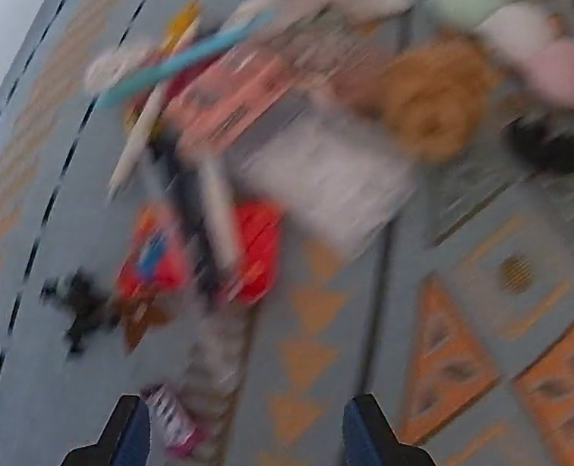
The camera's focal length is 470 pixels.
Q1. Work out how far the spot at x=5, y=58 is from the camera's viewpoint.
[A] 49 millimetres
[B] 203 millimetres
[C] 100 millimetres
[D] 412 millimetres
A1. [D]

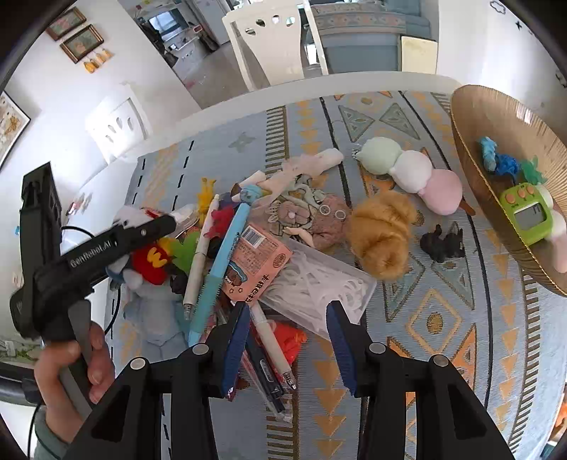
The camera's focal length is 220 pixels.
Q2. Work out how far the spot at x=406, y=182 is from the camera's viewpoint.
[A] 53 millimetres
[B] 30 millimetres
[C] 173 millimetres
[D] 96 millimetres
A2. [C]

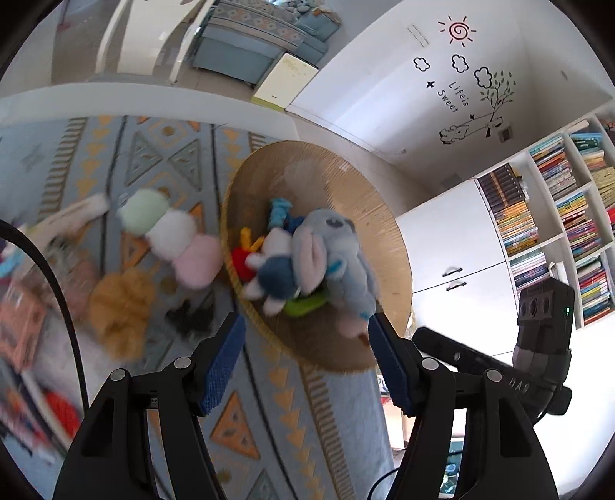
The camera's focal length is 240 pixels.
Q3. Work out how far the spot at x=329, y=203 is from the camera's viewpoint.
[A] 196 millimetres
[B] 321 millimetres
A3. [B]

